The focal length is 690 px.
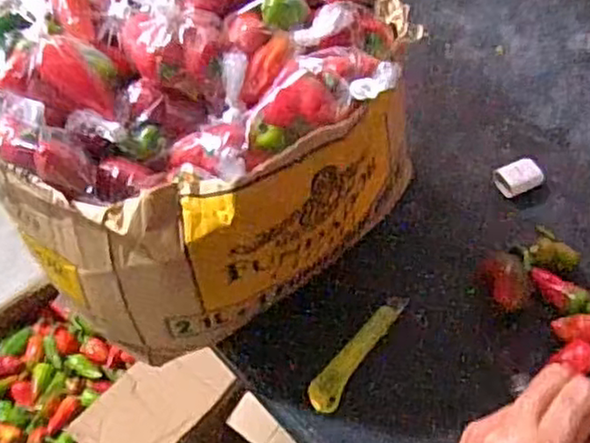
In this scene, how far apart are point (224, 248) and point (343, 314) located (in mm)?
218

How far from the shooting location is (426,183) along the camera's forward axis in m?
0.821

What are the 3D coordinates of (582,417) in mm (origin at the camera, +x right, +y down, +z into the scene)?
(141, 96, 338)

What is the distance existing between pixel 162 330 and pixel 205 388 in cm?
53.4

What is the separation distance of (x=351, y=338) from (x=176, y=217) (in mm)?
275

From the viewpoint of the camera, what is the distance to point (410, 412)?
679 mm

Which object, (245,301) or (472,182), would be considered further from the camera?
(472,182)

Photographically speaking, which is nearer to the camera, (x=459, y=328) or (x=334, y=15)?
(x=334, y=15)

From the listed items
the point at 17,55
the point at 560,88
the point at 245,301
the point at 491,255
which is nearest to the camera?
the point at 17,55

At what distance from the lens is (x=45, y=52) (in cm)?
58.4

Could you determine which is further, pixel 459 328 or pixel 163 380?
pixel 163 380

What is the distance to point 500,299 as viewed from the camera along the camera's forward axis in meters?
0.719

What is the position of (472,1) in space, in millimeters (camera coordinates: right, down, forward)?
(259, -320, 1005)

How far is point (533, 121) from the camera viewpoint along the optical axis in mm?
873

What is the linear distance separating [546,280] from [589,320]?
58mm

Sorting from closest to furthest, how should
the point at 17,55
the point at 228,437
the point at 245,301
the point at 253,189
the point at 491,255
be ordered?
the point at 253,189
the point at 17,55
the point at 245,301
the point at 491,255
the point at 228,437

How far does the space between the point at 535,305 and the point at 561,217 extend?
0.140 meters

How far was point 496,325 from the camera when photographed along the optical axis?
70.7 cm

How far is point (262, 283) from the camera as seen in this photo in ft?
2.126

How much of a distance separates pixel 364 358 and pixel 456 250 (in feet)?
0.525

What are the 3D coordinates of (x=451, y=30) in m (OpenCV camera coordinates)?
(0.222, -0.270, 0.977)

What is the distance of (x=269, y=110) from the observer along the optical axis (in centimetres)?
54.9

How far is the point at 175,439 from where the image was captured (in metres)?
1.106
